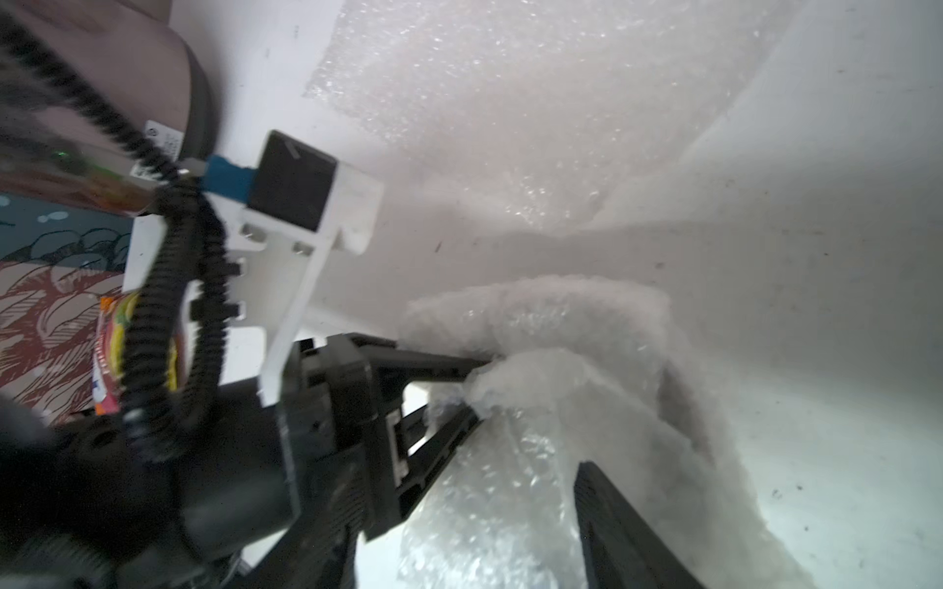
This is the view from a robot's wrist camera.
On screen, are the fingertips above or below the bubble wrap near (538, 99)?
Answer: Below
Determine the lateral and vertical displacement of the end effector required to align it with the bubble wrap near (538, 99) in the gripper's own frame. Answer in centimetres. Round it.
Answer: Right: 4 centimetres; up: 10 centimetres
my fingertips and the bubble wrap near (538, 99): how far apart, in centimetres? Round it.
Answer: Around 20 centimetres
